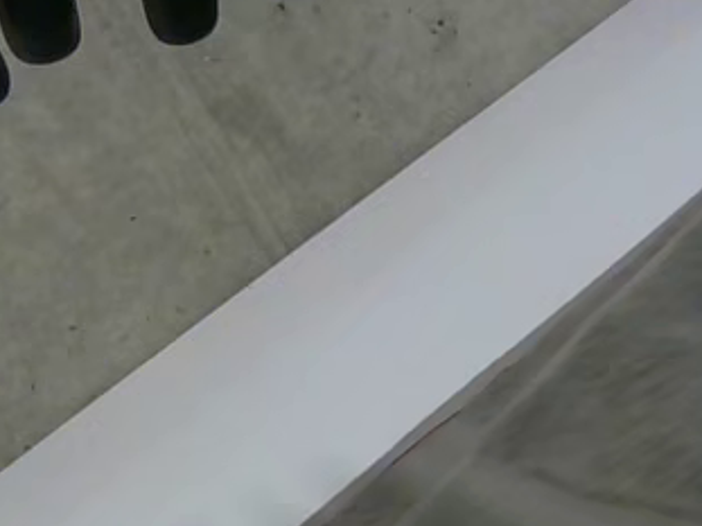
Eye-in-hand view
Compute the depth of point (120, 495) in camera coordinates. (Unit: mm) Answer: 441 millimeters.
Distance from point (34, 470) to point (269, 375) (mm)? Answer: 186 millimeters.
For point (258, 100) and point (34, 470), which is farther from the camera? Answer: Point (258, 100).
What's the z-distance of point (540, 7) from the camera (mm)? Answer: 761 millimeters.
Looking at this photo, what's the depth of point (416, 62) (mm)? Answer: 710 millimeters.
